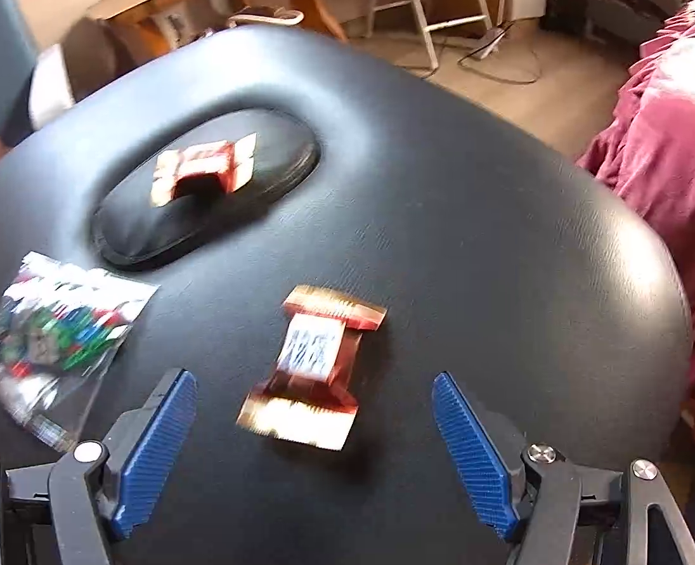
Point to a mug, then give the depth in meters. Not in frame.
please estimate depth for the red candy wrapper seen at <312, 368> Approximately 0.129 m.
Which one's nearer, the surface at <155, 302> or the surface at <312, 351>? The surface at <312, 351>.
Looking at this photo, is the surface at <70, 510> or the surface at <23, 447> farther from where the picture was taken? The surface at <23, 447>.
